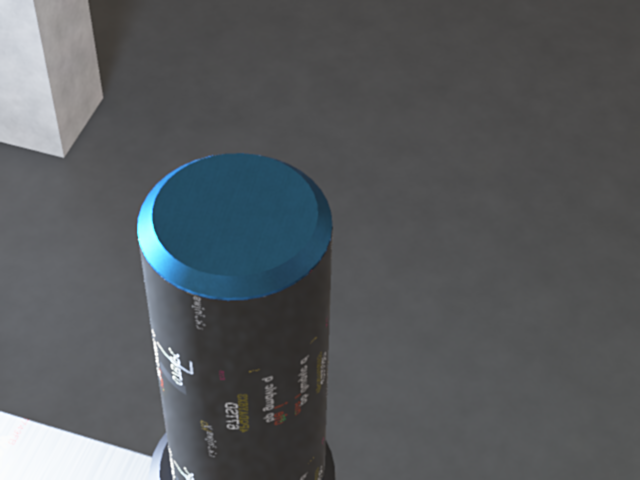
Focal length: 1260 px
**How much is the distance from point (391, 433) to point (328, 239)? (in centimeters) No need to be exact.**
~132 centimetres

**How far are point (416, 129) and the can at (240, 316) from each other? (in centimeters) No need to be exact.**
Estimated: 170 centimetres.

**What distance separates point (391, 433) from the camera? (in centimeters) No need to be exact.**
Close to 163 centimetres.

**Say how far point (137, 472) is from point (210, 477). (in centimeters) No need to be exact.**
~36 centimetres

**Please report the distance between the lens and the can at (240, 316). (in centimeters) No need to be exact.**
Approximately 33 centimetres.

**Compare the depth of point (210, 477) and point (328, 239); which is closer to the camera?**
It looks like point (328, 239) is nearer.

